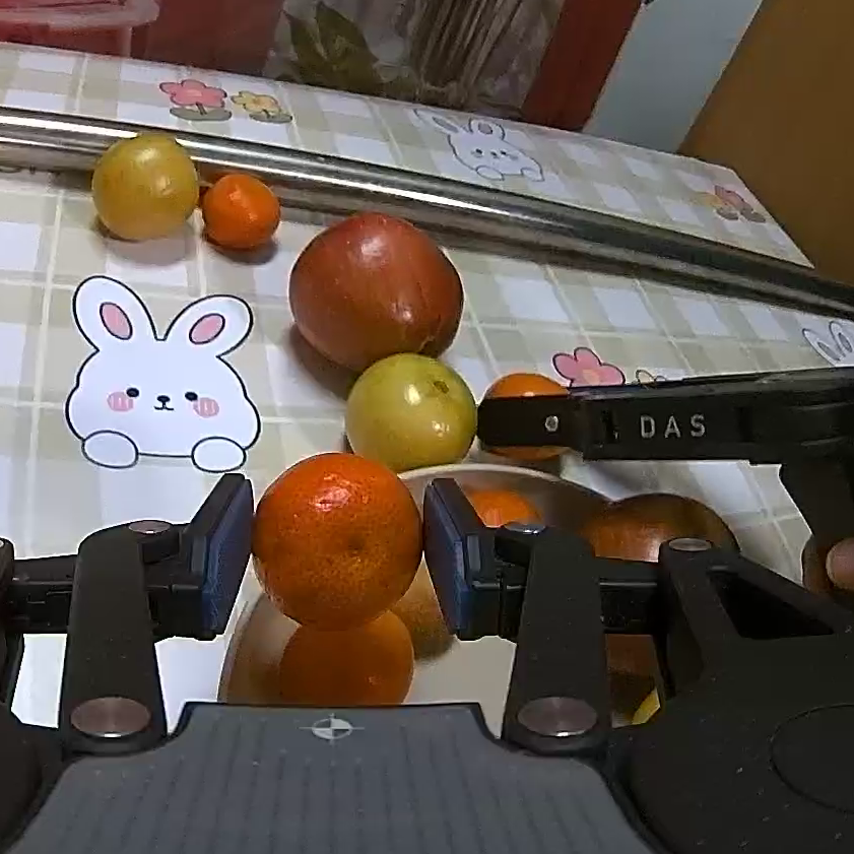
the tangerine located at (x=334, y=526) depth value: 13.7 centimeters
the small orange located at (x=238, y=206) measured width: 3.5 centimeters
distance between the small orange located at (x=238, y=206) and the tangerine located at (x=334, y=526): 22.1 centimeters
